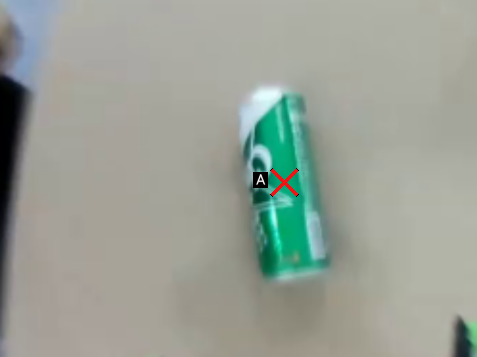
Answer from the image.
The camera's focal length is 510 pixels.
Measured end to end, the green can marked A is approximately 0.14 metres.
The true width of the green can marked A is 0.05 metres.
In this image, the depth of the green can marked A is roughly 0.35 metres.
